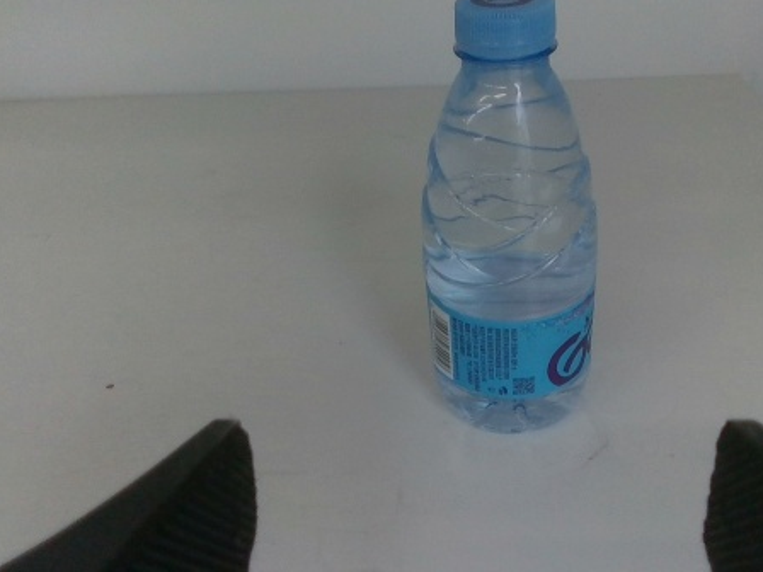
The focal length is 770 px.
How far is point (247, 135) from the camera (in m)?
0.549
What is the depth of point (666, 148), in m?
0.506
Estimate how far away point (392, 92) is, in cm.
60.1
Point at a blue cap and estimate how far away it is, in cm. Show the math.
Position in the image: (504, 16)
Edge pixels: (455, 23), (554, 23)
Size in pixels = 554 - 455 = 99 px
Actual size ~ 2.9 cm
Depth = focal length * actual size / size in pixels = 770 * 2.9 / 99 = 22.6 cm
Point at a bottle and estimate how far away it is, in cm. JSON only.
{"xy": [508, 200], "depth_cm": 25.0}
